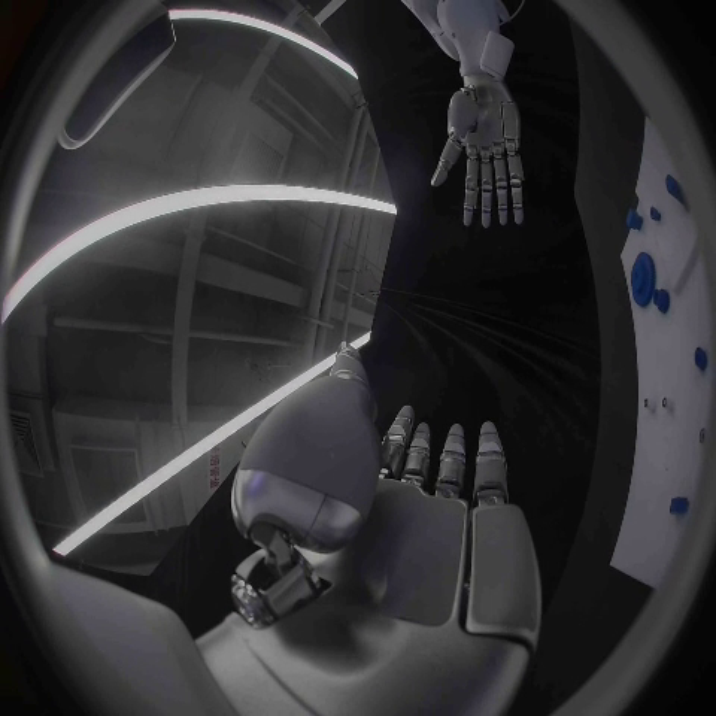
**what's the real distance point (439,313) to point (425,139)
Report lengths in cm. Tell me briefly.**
The straight-line distance between point (439,313) and point (425,139) is 85.4 centimeters.

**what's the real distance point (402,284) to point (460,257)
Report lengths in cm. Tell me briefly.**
The straight-line distance between point (402,284) and point (460,257) is 42.8 centimeters.

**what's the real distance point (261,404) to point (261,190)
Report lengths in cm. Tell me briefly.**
The straight-line distance between point (261,404) and point (261,190) is 126.3 centimeters.

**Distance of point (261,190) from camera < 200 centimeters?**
yes

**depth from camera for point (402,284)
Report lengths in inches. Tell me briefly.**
Point (402,284) lies at roughly 53.4 inches from the camera.

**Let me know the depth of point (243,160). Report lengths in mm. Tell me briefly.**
Point (243,160) has a depth from the camera of 1522 millimeters.

